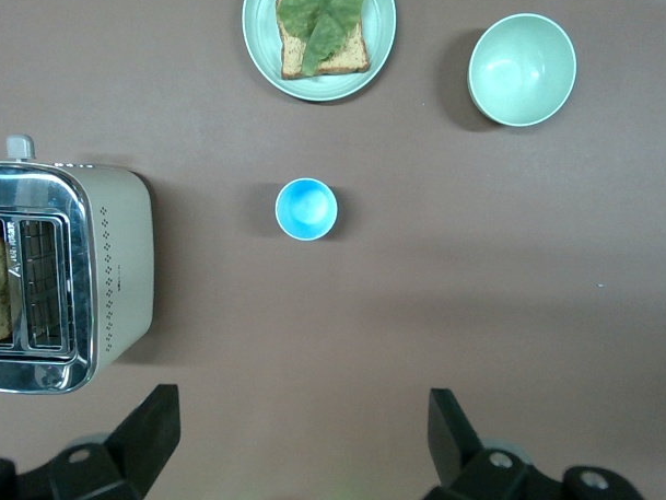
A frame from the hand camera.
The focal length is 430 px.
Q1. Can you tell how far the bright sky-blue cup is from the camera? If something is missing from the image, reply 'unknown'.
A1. The depth is 59.9cm.

